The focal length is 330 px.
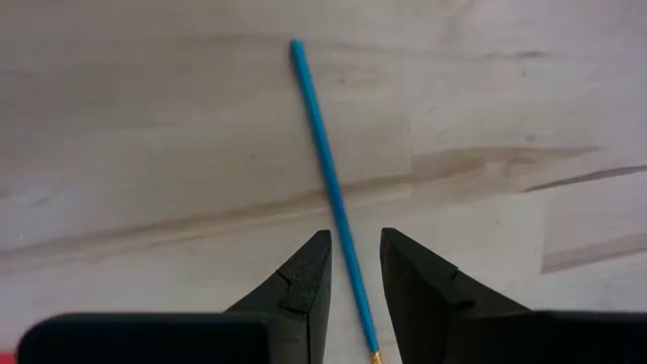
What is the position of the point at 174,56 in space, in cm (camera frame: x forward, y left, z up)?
(10.1, 4.7, 4.0)

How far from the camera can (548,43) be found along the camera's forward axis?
0.126 meters

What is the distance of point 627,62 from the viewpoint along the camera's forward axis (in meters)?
0.135

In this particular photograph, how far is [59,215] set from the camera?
10.6 centimetres

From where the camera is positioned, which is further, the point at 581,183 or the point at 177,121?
the point at 581,183

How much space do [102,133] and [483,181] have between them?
141mm

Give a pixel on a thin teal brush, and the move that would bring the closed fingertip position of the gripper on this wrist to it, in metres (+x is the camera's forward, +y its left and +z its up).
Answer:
[324,152], offset (0.009, 0.011, 0.031)

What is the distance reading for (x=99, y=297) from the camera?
0.380 feet

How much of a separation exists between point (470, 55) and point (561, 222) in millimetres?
91

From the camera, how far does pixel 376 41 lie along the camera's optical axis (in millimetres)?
112

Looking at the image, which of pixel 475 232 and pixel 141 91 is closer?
pixel 141 91

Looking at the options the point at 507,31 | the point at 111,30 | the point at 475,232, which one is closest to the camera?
the point at 111,30

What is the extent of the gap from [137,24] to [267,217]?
0.240 ft

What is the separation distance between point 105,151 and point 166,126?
2.0 centimetres

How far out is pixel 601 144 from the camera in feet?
0.470

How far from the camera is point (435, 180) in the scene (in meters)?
0.131

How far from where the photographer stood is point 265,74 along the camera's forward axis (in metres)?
0.108

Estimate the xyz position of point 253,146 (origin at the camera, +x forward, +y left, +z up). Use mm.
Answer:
(113, 25, 14)
